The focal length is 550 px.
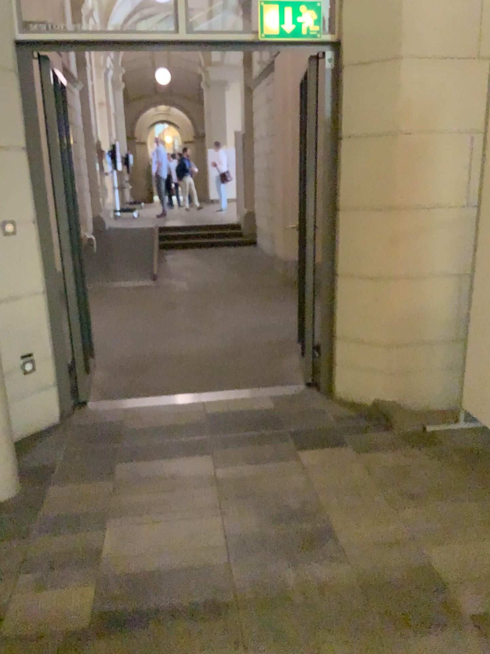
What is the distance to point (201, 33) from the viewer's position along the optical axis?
122 inches

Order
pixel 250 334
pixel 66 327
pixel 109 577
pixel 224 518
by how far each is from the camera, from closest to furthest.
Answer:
pixel 109 577 < pixel 224 518 < pixel 66 327 < pixel 250 334

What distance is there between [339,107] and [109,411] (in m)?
2.32

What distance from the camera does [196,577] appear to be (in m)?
2.06

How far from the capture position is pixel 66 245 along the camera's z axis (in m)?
3.41

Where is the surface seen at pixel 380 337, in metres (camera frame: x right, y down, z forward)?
(0.83, 0.11, 3.37)

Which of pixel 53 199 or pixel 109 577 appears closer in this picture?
pixel 109 577

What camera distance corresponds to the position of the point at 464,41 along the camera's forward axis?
2.95 m

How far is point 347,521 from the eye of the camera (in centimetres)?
236

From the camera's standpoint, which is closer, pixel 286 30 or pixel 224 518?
pixel 224 518

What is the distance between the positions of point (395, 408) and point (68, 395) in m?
2.05

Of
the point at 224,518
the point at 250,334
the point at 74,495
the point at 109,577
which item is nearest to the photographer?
the point at 109,577

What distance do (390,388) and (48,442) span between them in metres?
2.06

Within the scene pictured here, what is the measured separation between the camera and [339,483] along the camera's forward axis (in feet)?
8.69

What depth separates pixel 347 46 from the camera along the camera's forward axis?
3080mm

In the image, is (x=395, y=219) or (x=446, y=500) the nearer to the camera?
(x=446, y=500)

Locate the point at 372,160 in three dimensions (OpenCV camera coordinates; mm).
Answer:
(732, -903, 3133)

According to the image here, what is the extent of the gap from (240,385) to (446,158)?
6.45 feet

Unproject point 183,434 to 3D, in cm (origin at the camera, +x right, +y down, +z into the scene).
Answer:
(-35, 66, 318)

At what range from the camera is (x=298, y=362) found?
4.26 metres

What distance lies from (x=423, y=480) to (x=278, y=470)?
27.7 inches

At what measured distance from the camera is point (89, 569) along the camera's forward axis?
83.0 inches

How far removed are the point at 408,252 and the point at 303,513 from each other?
5.36 feet
